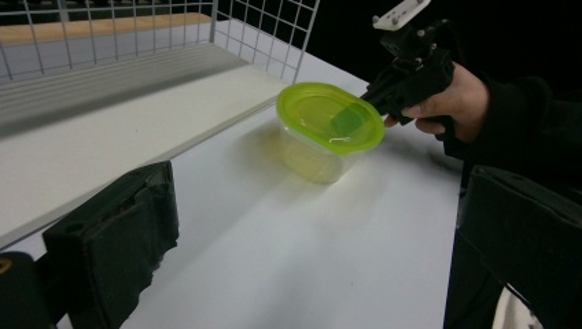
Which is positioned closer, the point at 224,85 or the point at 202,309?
the point at 202,309

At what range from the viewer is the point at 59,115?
0.809 feet

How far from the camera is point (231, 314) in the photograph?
0.590 feet

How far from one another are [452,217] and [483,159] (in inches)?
3.42

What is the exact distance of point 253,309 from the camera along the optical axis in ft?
0.611

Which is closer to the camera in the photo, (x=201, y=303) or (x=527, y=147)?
(x=201, y=303)

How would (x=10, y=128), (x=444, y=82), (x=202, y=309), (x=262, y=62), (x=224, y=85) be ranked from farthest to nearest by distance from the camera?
(x=262, y=62)
(x=224, y=85)
(x=444, y=82)
(x=10, y=128)
(x=202, y=309)

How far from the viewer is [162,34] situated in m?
0.464

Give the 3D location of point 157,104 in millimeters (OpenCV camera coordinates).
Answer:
(-134, -60, 296)

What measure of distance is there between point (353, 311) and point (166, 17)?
1.777 feet

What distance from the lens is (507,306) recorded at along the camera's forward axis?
0.788ft

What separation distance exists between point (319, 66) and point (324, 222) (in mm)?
366

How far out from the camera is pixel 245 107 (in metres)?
0.339

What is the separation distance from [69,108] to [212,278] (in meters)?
0.197

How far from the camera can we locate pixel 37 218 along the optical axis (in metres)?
0.179

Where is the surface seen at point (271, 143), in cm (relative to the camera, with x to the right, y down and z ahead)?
(-2.2, -2.3, 32.4)

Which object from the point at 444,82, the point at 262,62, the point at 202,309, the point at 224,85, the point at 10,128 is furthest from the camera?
the point at 262,62

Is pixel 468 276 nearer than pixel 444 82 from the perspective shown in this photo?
Yes

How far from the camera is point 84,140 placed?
0.234 m

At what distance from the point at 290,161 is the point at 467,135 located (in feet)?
0.706

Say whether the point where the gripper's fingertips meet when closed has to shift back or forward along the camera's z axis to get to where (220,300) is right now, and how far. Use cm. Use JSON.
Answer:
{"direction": "forward", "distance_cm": 7.0}

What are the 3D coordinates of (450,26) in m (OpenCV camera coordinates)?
(0.157, -0.136, 0.290)

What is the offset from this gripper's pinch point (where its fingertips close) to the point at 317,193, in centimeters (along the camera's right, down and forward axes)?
(1.6, 2.0, 17.1)

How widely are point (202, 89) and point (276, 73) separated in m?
0.156

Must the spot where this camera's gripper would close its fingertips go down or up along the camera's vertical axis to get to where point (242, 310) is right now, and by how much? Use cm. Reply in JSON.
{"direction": "down", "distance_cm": 8.3}

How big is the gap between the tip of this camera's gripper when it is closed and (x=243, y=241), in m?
0.127

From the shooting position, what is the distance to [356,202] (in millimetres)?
291
